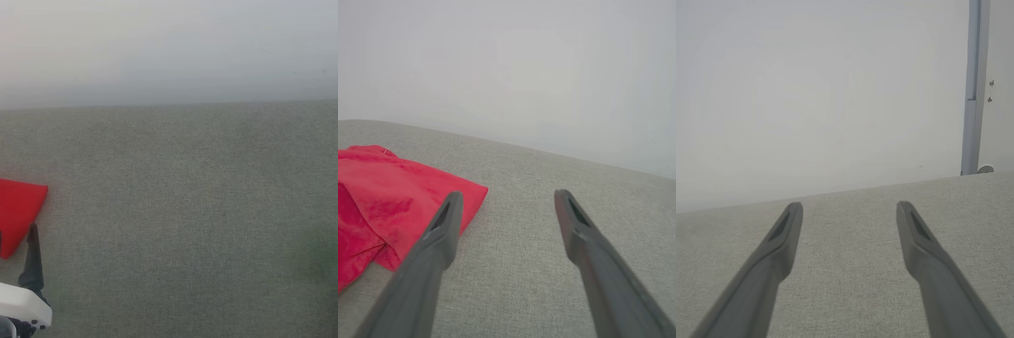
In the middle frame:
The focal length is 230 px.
Point <604, 313> sits 2.4 inches from the camera.
The distance between the lens and point <420, 146> is 15.1 inches.
The z-distance from the camera to point <666, 147> is 24.0 inches.
Point <447, 187> appears at a camera distance of 10.4 inches.
The camera is separated from point <468, 285> by 8.2 inches.
